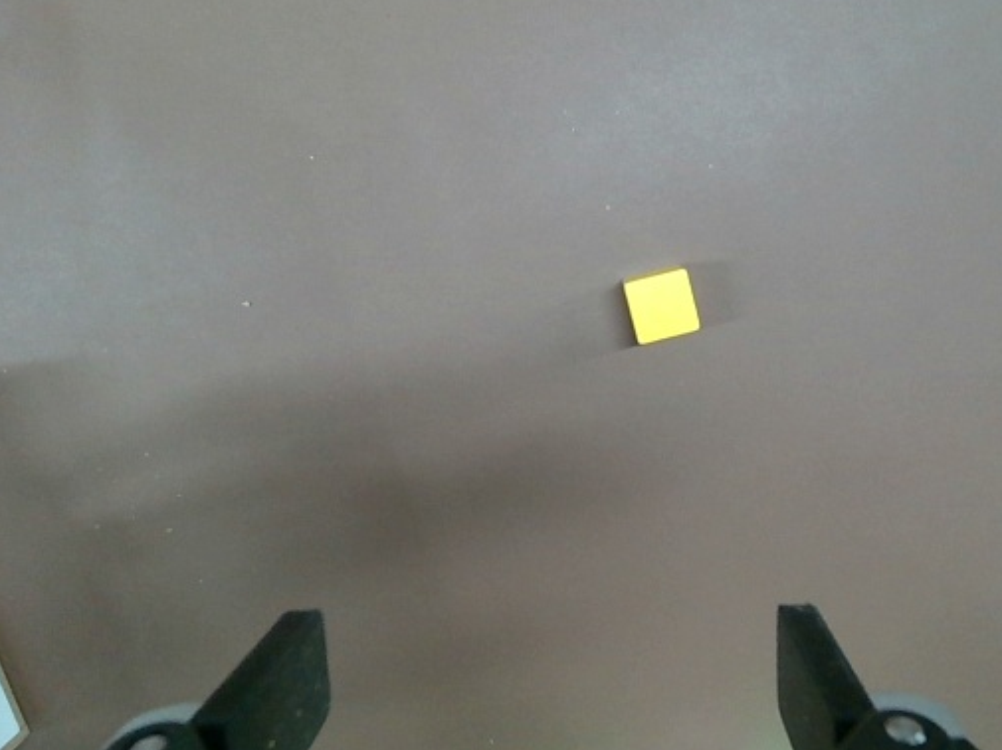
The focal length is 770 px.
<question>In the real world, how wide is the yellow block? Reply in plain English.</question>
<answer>Probably around 5.1 cm.</answer>
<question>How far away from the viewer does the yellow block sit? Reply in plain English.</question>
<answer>It's roughly 60.7 cm from the lens.</answer>
